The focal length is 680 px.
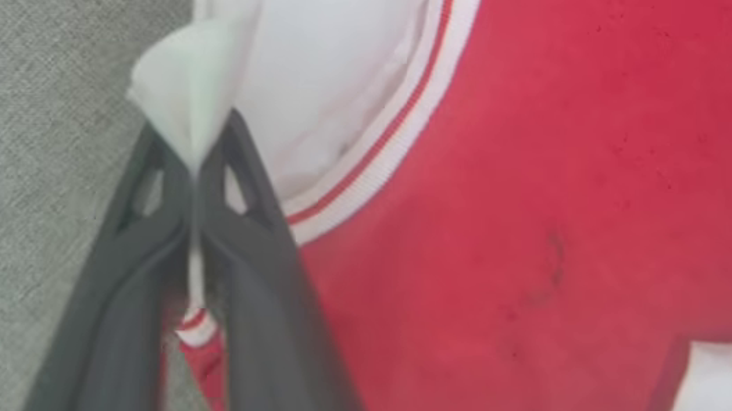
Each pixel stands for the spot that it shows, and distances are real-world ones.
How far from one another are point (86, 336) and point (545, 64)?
161 mm

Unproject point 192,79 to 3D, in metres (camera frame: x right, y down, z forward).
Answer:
(-0.023, -0.017, 0.089)

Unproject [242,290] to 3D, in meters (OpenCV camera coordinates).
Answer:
(-0.013, 0.009, 0.074)

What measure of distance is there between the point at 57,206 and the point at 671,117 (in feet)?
0.568

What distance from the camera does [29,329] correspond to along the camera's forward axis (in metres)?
0.187

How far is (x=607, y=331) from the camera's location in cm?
21.0

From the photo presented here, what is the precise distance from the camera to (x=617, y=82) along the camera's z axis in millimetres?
201

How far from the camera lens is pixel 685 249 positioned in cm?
21.1

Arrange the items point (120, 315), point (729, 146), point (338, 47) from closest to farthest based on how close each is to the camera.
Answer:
point (120, 315), point (338, 47), point (729, 146)

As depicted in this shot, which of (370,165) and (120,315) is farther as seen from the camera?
(370,165)

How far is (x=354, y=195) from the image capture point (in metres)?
0.192

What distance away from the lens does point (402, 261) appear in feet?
0.648

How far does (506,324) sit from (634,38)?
0.087m

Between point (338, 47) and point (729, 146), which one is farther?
point (729, 146)

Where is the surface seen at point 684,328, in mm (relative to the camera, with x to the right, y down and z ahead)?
(86, 32, 214)

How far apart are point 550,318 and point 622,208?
3.6cm

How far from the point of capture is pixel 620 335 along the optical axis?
210 millimetres

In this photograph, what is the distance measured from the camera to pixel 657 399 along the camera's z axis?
214mm

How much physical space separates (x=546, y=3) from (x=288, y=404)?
159 millimetres

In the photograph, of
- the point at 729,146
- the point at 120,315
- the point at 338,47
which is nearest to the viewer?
the point at 120,315

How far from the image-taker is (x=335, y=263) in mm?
195
